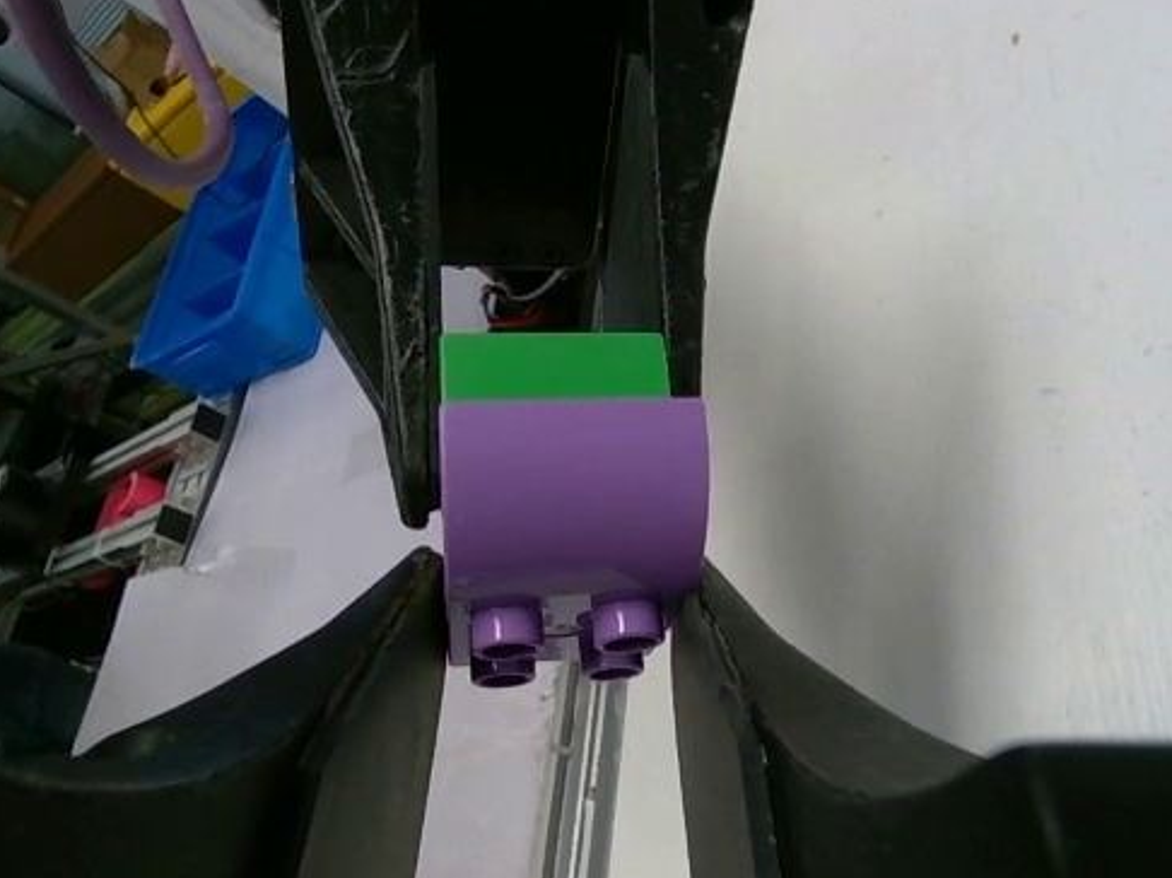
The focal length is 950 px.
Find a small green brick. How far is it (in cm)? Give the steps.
Location: (488, 367)
Edges: (441, 368), (666, 362)
Span in the image = sqrt((666 - 441)^2 + (368 - 362)^2) = 225 px
Real span: about 3.1 cm
Distance from the camera = focal length * real span / span in the image = 950 * 3.1 / 225 = 13.1 cm
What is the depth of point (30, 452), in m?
2.169
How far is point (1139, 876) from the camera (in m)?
0.031
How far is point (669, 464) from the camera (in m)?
0.117
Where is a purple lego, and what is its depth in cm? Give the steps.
Location: (572, 500)
Edges: (444, 537), (705, 537)
Span in the image = 705 - 444 = 261 px
Real span: about 3.2 cm
Distance from the camera = focal length * real span / span in the image = 950 * 3.2 / 261 = 11.6 cm
